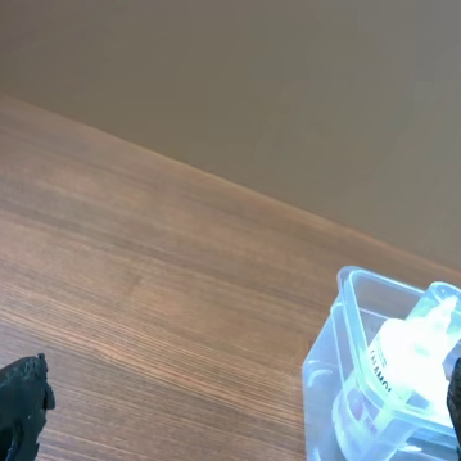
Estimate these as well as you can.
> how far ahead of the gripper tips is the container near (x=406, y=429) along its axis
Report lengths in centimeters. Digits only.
7.6
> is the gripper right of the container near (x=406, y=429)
no
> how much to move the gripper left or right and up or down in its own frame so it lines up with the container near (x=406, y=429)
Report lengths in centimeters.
8.0 to the right; 11.4 down
